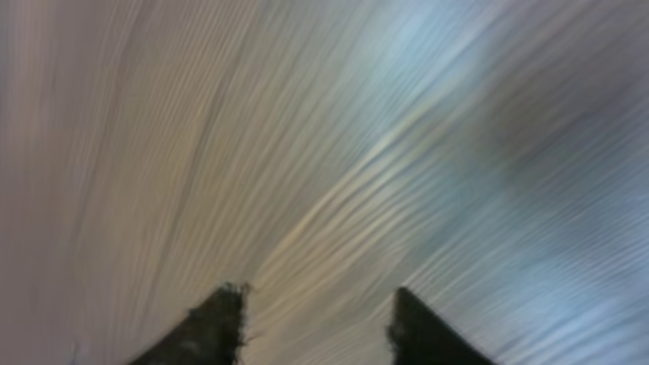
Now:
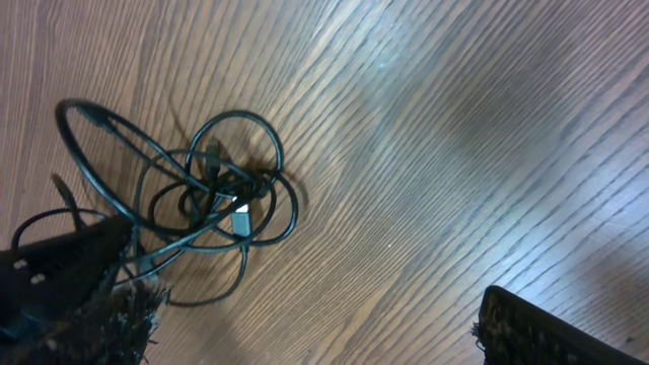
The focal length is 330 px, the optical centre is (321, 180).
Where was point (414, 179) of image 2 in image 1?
[486, 280]
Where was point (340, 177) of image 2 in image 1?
[402, 261]
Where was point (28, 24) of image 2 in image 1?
[111, 65]
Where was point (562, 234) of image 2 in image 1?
out of view
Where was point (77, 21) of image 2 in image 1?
[154, 68]
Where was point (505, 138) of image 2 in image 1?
[606, 260]
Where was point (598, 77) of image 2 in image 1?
out of view
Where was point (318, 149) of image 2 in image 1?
[383, 229]
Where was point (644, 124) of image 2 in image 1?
out of view
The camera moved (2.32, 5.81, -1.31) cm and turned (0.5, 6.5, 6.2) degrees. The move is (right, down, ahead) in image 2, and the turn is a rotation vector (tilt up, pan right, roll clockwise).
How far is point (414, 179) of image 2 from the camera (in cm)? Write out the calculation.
Same point in image 1: (486, 280)
Lens distortion: small
Without the rotation = (486, 280) rotated by (-0.5, -6.5, -6.2) degrees = (451, 263)
Parallax in y = 263 − 179 = 84 px
Pixels from centre = 263 − 180 = 83 px
Depth = (focal length × move down − pixels from centre × move ahead) / parallax = (330 × 5.81 − 83 × (-1.31)) / 84 = (1917.3 − (-108.73)) / 84 = 2026.03 / 84 = 24.1 cm
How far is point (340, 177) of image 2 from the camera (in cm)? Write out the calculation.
Same point in image 1: (402, 261)
Lens distortion: small
Without the rotation = (402, 261) rotated by (-0.5, -6.5, -6.2) degrees = (372, 255)
Parallax in y = 255 − 177 = 78 px
Pixels from centre = 255 − 180 = 75 px
Depth = (focal length × move down − pixels from centre × move ahead) / parallax = (330 × 5.81 − 75 × (-1.31)) / 78 = (1917.3 − (-98.25)) / 78 = 2015.55 / 78 = 25.8 cm
